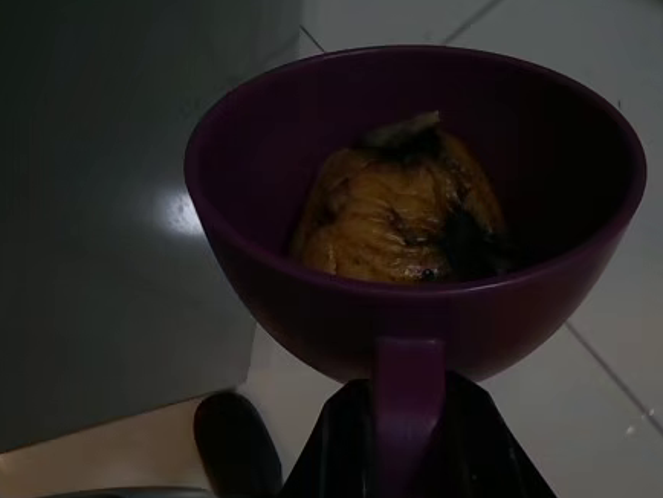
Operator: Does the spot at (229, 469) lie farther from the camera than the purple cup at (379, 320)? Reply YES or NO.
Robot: YES
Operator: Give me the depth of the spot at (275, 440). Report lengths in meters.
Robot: 0.605
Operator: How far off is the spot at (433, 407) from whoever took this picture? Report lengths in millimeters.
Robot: 92
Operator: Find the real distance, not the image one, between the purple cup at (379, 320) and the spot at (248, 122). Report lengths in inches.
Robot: 2.8
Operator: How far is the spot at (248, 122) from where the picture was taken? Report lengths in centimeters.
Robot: 14.9
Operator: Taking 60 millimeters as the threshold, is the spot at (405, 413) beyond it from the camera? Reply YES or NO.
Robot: YES
